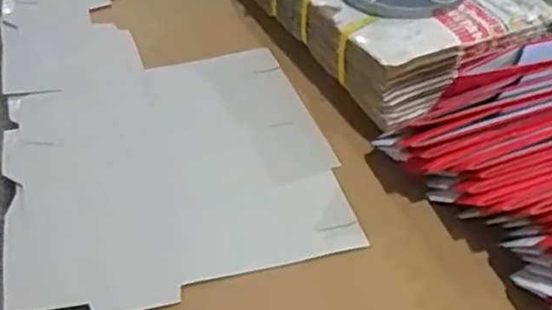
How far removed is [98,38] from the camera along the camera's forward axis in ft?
3.34

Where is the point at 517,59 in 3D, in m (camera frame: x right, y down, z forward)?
(0.282, -0.112, 0.803)

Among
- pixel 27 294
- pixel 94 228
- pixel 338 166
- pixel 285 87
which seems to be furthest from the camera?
pixel 285 87

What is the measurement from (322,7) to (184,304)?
0.42m

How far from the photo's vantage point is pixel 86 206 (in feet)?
2.50

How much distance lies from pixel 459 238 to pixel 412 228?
0.05 meters

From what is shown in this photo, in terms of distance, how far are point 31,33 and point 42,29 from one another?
1.8 centimetres

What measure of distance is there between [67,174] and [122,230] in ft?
0.39

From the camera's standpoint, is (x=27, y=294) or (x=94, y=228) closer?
(x=27, y=294)

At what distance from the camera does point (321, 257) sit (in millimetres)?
719

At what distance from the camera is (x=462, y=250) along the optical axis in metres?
0.74

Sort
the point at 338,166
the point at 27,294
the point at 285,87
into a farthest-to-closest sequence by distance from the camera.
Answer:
1. the point at 285,87
2. the point at 338,166
3. the point at 27,294

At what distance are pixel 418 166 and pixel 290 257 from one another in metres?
0.18

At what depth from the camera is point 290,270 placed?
0.71 meters

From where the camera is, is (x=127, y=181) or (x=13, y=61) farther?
(x=13, y=61)

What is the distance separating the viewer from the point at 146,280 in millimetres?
677

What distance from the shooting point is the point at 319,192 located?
0.79 m

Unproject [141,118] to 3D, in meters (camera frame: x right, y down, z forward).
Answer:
(-0.176, -0.048, 0.876)

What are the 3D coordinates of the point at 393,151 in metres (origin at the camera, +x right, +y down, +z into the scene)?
(0.133, -0.004, 0.786)

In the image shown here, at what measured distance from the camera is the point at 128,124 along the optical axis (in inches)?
34.05

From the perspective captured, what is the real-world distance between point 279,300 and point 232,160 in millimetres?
203

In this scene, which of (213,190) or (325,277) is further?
(213,190)

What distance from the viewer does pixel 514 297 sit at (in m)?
0.69
